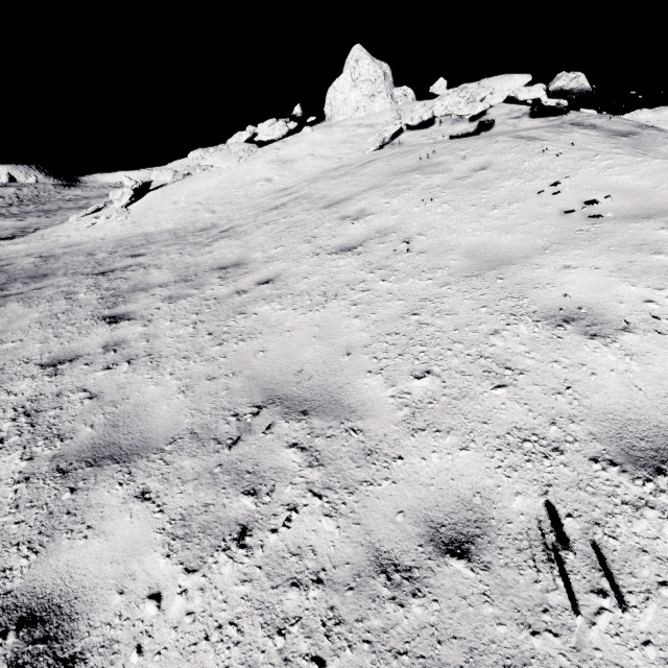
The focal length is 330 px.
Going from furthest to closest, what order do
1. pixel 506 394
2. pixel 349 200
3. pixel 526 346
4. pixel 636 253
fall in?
pixel 349 200 > pixel 636 253 > pixel 526 346 > pixel 506 394

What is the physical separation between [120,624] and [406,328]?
9.34 ft

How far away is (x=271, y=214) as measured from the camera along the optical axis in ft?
26.5

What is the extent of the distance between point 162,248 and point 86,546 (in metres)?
7.81

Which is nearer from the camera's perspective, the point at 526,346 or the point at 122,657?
the point at 122,657

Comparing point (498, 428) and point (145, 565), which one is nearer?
point (145, 565)

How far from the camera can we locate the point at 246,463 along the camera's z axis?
2432mm

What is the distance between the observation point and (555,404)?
2.39m

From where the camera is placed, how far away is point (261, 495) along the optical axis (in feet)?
7.30

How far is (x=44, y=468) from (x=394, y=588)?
9.34 ft

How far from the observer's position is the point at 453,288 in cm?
358

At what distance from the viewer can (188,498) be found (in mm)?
2270

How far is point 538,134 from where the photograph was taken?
7.11m

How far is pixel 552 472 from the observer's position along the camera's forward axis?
2.11 m

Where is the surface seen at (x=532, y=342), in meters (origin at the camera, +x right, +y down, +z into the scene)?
(1.64, 0.07, 2.76)

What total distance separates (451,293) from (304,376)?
5.79 ft

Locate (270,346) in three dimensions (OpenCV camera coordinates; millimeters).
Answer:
(-690, 131, 3650)

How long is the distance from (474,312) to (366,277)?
5.14 ft

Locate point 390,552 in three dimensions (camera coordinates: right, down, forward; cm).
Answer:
(32, 123, 188)

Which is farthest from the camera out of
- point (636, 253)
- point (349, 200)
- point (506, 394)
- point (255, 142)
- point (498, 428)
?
point (255, 142)

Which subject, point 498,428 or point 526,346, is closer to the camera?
point 498,428

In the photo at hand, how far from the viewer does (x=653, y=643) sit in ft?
4.95

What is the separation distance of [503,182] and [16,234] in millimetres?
31322
